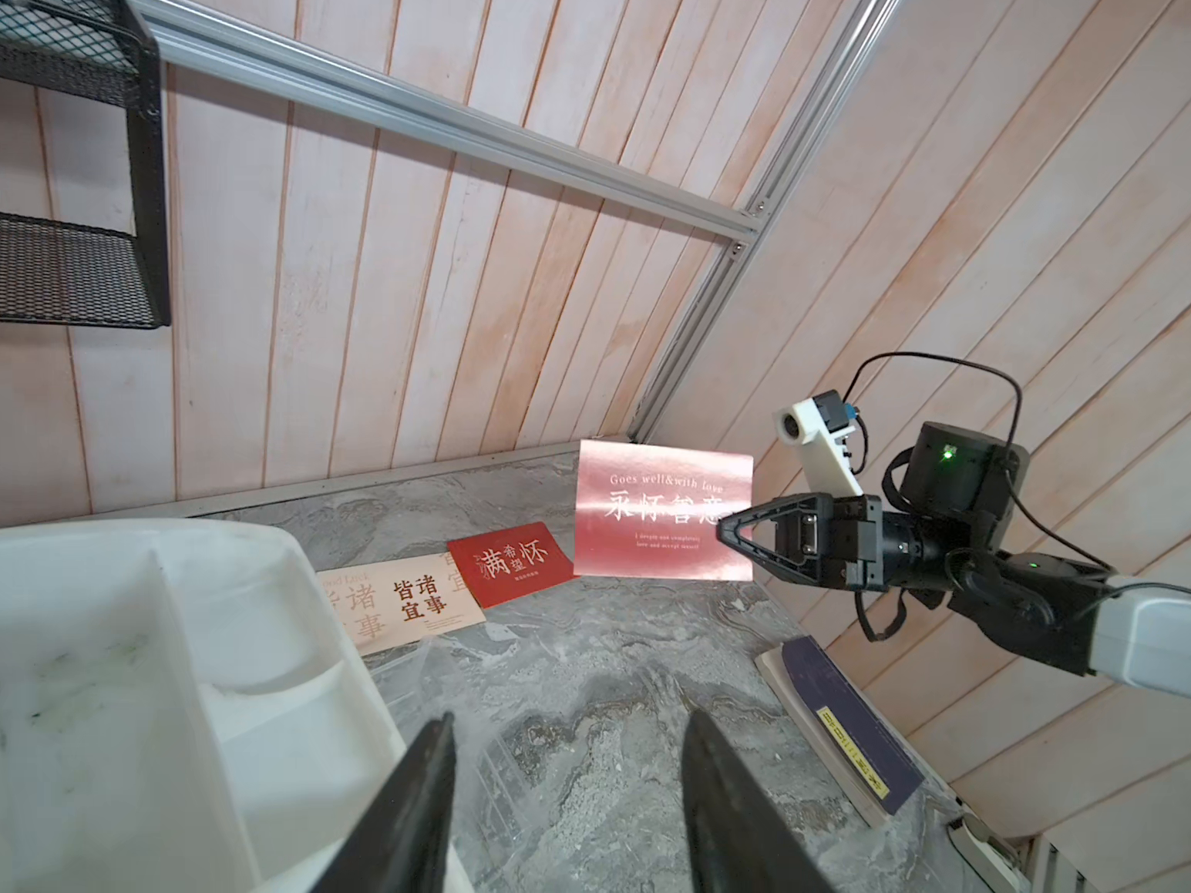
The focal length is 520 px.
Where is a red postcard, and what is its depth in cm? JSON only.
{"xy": [654, 496], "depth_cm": 38.6}
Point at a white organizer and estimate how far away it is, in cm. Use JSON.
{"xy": [114, 717], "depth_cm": 19.1}
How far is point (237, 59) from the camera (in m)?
0.330
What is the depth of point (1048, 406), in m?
0.576
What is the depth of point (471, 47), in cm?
43.4
